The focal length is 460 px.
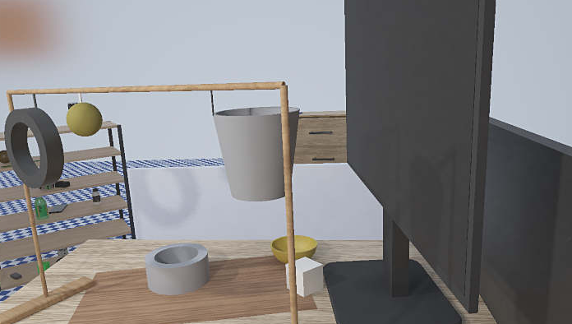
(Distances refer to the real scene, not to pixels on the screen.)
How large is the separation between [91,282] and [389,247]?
0.507m

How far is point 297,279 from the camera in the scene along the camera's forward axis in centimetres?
72.4

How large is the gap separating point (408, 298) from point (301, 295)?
162mm

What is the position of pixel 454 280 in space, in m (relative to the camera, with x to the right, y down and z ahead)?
(0.151, 0.107, 0.417)

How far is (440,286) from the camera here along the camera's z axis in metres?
0.741

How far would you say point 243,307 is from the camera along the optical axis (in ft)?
2.278

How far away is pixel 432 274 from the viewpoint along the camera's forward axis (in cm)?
78.4

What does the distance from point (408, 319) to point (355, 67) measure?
17.26 inches

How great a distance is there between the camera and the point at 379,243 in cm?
92.2

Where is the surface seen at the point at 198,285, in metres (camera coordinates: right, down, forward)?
(-0.147, 0.207, 0.759)

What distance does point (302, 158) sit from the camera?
8.258 feet

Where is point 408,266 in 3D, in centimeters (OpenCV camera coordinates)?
(18.0, 15.5, 68.4)

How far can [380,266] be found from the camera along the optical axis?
79.7 centimetres

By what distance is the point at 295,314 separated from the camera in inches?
17.23

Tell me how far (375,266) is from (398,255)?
0.414ft

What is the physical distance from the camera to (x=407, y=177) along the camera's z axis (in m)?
0.550

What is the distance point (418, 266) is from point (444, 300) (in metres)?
0.118
